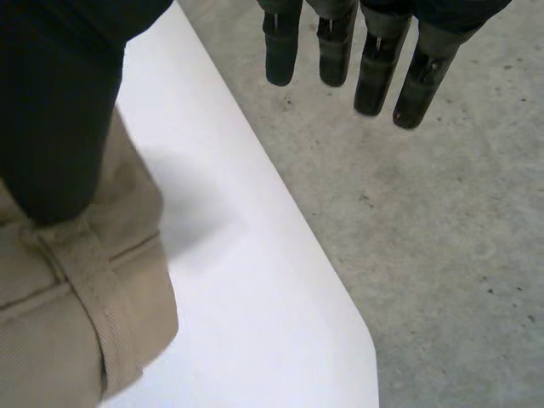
1. I need to know if pixel 418,144 is closer than 27 cm to the camera.
no
2. Q: distance between pixel 520,344 and pixel 524,50?
distance from pixel 520,344 to pixel 524,50 is roughly 45.3 cm
3. Which lies at the greater depth: pixel 496,20 or pixel 520,344?
As for pixel 496,20 and pixel 520,344, the farther away is pixel 520,344.
